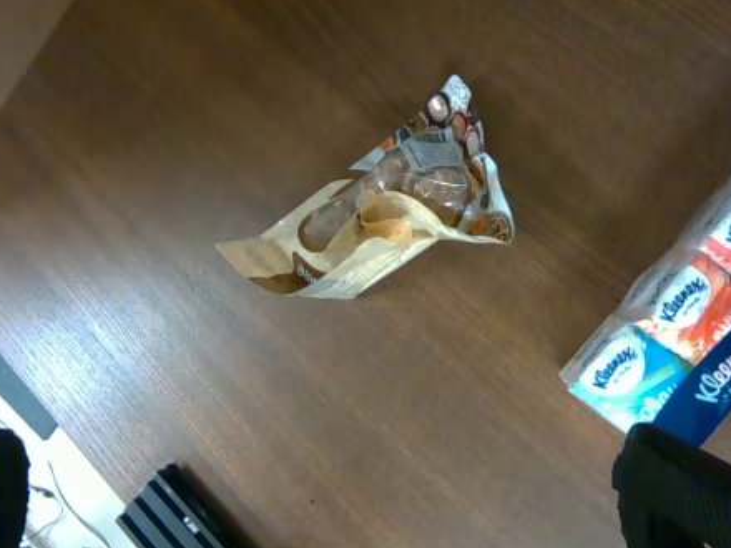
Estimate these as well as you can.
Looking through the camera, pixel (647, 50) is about 369mm away.
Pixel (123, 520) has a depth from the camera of 434mm.
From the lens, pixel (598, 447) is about 371mm away.
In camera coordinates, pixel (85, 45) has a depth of 479mm.
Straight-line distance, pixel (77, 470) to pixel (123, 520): 1335mm.
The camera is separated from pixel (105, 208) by 471mm.
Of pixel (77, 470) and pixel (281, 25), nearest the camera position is pixel (281, 25).
